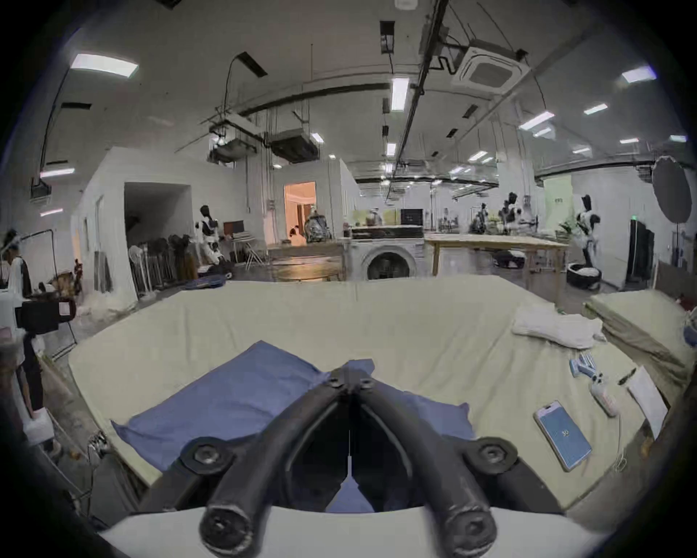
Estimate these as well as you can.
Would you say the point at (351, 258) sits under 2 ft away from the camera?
No
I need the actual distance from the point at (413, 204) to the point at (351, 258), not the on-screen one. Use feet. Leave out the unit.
23.6
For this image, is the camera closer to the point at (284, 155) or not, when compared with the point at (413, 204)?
Yes
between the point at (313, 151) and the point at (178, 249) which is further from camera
point at (313, 151)
